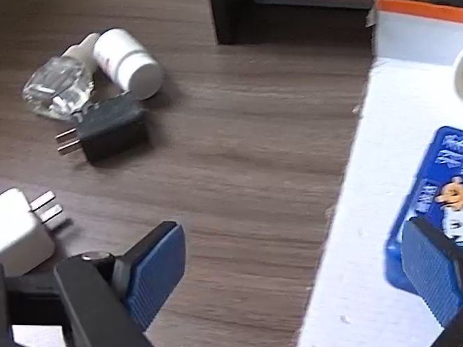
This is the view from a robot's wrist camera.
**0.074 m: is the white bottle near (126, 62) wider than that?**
Nope

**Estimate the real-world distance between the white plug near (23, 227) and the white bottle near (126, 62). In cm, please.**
14.0 cm

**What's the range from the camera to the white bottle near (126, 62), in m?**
0.341 m

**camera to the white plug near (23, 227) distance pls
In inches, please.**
9.5 in

